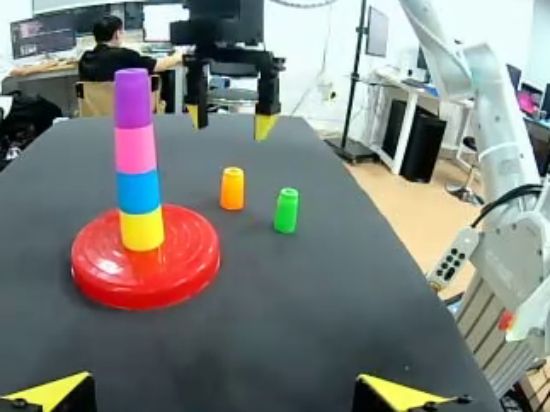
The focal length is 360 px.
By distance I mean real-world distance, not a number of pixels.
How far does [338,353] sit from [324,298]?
0.241 ft

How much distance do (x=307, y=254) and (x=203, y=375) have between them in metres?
0.212

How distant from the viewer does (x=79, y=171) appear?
581mm

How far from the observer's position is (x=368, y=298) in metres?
0.378

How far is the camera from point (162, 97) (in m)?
2.358

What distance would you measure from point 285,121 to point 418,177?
157.2 cm

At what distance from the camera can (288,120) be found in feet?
3.158

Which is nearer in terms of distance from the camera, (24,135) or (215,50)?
(215,50)

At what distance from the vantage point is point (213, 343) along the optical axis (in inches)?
11.77

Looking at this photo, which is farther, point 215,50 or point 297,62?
point 297,62

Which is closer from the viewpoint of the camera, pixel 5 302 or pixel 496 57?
pixel 5 302

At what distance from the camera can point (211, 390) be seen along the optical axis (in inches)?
10.01

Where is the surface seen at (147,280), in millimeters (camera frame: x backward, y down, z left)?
(-327, 71, 123)

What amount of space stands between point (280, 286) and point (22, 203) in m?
0.420

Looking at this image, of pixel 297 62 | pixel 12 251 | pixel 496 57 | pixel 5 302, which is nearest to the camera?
pixel 5 302

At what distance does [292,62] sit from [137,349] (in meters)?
3.348

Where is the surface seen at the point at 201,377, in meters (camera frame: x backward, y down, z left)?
(-0.264, 0.139, 0.057)

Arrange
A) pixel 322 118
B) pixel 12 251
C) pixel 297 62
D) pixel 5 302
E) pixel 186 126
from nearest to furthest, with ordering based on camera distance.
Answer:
pixel 5 302, pixel 12 251, pixel 186 126, pixel 297 62, pixel 322 118

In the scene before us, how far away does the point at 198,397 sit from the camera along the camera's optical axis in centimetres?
24.6

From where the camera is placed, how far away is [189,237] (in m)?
0.397

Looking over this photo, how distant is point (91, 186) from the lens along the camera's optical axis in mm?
532

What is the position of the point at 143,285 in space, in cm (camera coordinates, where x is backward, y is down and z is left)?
(-32.1, 7.5, 12.5)

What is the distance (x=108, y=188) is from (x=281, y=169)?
1.006 feet
